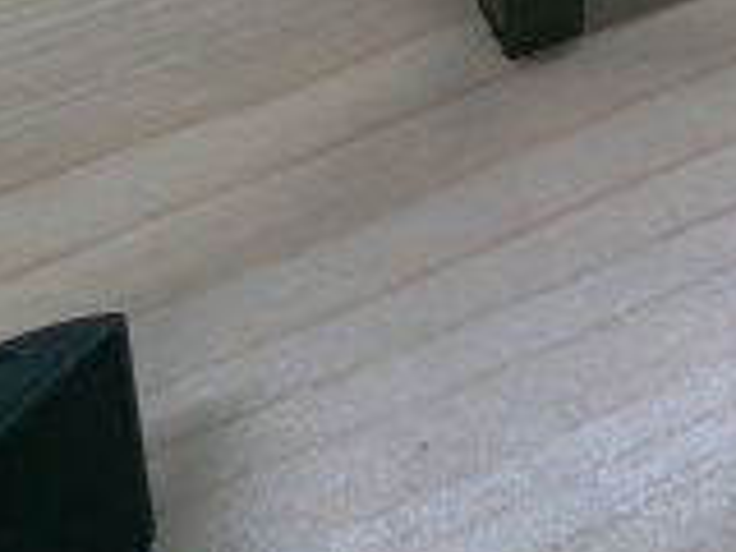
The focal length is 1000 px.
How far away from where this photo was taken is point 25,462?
0.065 meters

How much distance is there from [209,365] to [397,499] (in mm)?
21

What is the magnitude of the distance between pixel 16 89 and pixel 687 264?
0.069 metres

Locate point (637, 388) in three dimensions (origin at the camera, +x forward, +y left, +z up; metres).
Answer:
(0.084, -0.023, -0.010)

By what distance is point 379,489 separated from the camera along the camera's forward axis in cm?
8.4

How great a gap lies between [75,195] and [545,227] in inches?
1.77

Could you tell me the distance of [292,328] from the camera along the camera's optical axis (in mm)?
91

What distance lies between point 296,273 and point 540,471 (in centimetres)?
2.9

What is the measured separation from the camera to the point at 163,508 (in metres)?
0.086

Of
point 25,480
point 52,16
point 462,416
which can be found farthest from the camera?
point 52,16

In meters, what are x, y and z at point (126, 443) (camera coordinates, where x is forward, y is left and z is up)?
(0.076, 0.017, -0.012)

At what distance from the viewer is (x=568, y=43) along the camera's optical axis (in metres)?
0.102

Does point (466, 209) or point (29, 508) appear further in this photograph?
point (466, 209)

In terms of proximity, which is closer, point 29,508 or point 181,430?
point 29,508

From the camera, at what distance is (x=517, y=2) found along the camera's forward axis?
95 millimetres

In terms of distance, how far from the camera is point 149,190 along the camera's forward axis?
100 millimetres

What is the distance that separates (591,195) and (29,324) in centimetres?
5.3

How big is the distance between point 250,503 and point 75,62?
51 millimetres

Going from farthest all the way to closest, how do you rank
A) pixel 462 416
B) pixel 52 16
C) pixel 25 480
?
pixel 52 16 > pixel 462 416 > pixel 25 480

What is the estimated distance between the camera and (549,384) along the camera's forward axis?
0.086 m

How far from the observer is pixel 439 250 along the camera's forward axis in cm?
9.3

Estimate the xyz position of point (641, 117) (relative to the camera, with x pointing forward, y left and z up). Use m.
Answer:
(0.097, -0.027, 0.016)

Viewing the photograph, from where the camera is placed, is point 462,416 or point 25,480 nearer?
point 25,480
